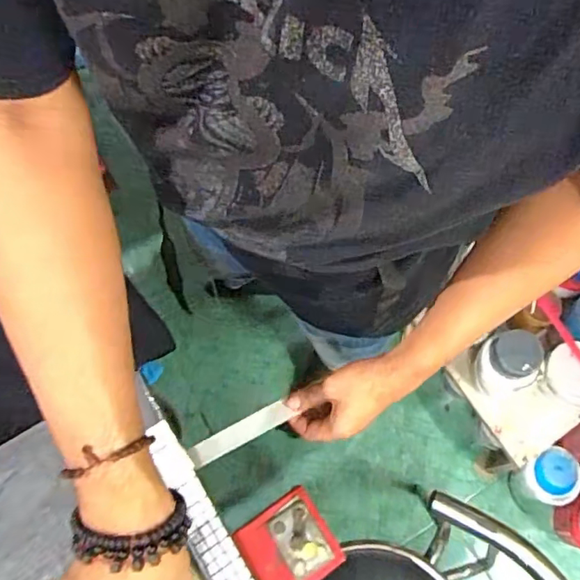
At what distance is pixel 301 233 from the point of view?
0.357 metres

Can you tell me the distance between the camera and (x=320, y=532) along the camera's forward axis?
19.29 inches

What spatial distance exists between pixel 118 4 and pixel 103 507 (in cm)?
28.0

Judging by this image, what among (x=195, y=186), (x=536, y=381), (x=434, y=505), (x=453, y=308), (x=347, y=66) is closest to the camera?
(x=347, y=66)

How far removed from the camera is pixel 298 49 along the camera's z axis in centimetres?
20.9

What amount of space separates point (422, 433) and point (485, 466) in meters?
0.176

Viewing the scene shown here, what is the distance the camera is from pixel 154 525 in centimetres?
34.4

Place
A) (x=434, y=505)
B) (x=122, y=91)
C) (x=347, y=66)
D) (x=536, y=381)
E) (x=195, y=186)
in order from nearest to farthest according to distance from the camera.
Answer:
1. (x=347, y=66)
2. (x=122, y=91)
3. (x=195, y=186)
4. (x=434, y=505)
5. (x=536, y=381)

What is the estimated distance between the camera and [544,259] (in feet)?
1.247

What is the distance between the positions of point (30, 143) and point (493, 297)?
1.119ft

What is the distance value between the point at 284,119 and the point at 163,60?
69mm

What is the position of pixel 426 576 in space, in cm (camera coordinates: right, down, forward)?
(22.9, 47.1, 84.8)

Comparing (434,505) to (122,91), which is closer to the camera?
(122,91)

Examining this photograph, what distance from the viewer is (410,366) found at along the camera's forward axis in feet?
1.552

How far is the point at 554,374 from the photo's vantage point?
1.032m

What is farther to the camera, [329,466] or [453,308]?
[329,466]

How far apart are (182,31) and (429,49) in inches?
4.66

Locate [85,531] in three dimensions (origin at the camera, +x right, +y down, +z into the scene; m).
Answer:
(-0.126, 0.152, 0.345)

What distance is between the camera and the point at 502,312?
420 mm

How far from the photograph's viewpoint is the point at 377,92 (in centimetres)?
20.8

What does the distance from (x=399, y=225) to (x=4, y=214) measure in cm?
22.7

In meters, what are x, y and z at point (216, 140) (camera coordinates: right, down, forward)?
(-0.039, -0.082, 0.295)

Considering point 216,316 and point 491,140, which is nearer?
point 491,140
